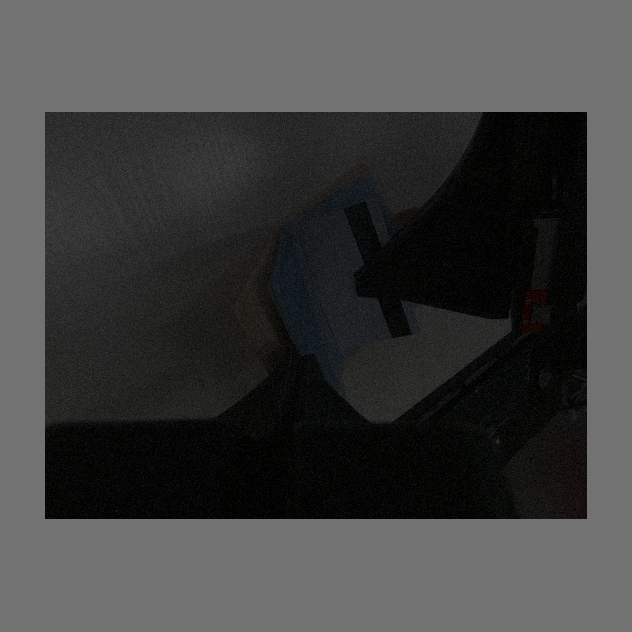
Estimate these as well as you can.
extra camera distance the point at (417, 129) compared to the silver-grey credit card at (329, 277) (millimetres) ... 38
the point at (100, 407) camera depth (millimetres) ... 160
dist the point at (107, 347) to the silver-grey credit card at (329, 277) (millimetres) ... 119
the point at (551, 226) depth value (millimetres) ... 115
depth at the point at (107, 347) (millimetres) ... 157
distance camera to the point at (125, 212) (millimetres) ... 152
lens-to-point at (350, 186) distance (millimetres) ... 203
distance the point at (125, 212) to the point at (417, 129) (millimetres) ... 196
